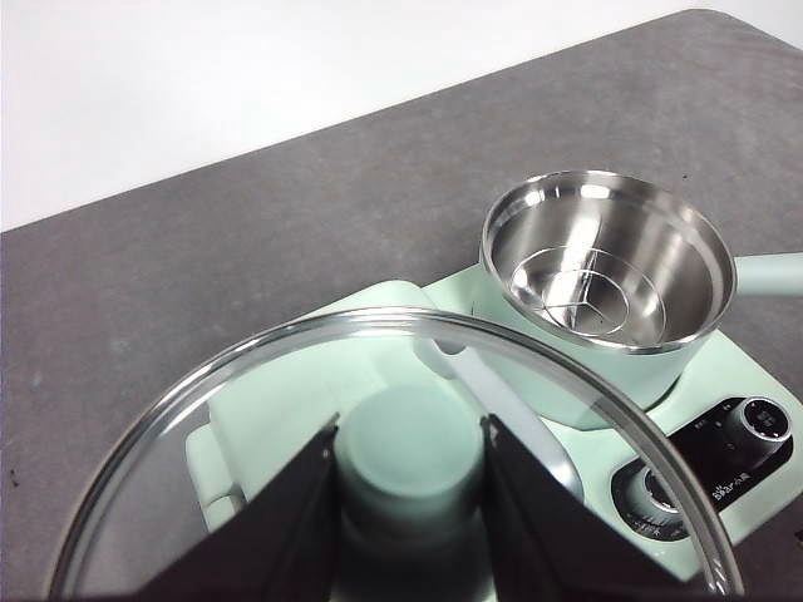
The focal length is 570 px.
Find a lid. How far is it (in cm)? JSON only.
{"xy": [364, 438], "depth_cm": 10.1}
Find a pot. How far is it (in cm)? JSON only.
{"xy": [606, 269], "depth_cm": 42.4}
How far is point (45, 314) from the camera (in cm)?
50.1
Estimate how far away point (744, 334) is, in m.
0.496
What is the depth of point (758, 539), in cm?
38.3
